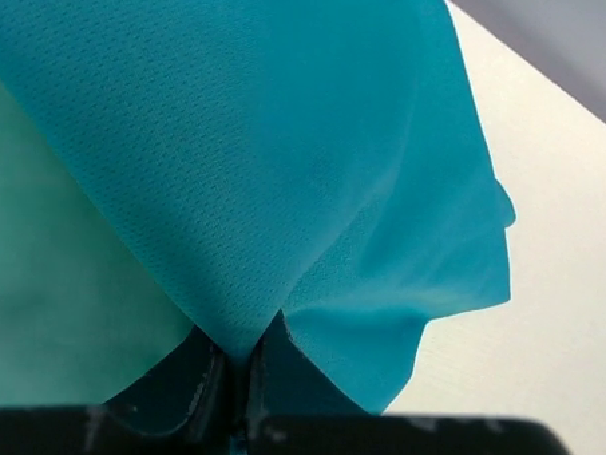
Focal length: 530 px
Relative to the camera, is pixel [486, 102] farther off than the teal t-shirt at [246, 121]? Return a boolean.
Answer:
True
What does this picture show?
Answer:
It shows a close-up of a gripper holding a bunched piece of teal cloth above a pale surface.
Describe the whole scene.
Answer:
A piece of blue-teal fabric is pinched between the dark jaws of a gripper at the bottom of the view. A blurry green area lies to the left, and a pale cream surface is on the right. A greyish area shows in the top right corner.
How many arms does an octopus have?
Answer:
An octopus has eight arms.
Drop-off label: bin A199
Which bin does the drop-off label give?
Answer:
Bin A199
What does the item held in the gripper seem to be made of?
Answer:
It seems to be made of a thin, textured fabric with tiny holes.
